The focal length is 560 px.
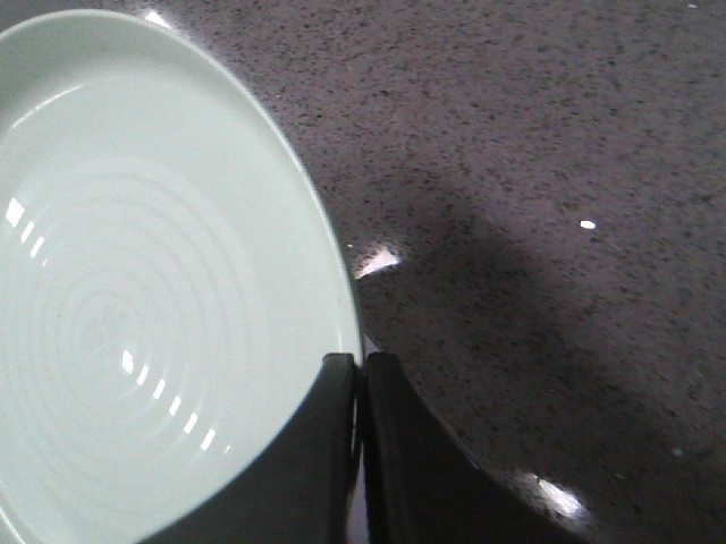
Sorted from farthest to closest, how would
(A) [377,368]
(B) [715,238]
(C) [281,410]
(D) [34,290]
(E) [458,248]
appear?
(E) [458,248] → (B) [715,238] → (D) [34,290] → (C) [281,410] → (A) [377,368]

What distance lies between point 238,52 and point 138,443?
274 mm

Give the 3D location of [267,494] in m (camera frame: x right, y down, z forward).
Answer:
(-0.011, 0.029, 0.067)

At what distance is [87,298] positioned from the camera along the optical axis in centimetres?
15.7

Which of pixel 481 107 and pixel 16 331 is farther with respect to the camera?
pixel 481 107

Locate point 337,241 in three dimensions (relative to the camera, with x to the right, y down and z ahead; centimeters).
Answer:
(-0.6, -0.3, 12.8)

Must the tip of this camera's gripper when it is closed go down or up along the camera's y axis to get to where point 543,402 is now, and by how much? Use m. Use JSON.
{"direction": "down", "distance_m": 0.033}

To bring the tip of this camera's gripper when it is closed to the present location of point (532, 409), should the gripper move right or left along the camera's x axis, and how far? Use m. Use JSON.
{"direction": "right", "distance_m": 0.072}

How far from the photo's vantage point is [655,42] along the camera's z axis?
258mm

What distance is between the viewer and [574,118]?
0.861 feet

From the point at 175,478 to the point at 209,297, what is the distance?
4.9cm

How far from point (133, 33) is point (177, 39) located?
0.012 metres

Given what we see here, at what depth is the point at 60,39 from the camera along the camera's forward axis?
0.468ft

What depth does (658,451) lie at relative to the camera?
21.6cm

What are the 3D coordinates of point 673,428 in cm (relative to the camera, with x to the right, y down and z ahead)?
(11.9, 6.7, 21.6)

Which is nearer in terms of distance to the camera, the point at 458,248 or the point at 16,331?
the point at 16,331

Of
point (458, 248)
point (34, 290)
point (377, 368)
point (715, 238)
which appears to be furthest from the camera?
point (458, 248)

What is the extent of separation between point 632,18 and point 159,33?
0.744ft

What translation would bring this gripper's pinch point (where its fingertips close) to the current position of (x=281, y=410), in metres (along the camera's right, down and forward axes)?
(-0.019, 0.007, 0.013)

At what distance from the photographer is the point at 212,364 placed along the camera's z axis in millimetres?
141

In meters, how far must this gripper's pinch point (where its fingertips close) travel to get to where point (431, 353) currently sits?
0.144

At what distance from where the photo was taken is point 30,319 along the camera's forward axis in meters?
0.167

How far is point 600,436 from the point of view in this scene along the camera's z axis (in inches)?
8.83

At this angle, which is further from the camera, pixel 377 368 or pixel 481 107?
pixel 481 107

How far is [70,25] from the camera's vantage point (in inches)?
5.44

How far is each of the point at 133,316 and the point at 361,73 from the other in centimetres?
21.2

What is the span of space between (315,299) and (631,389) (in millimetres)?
158
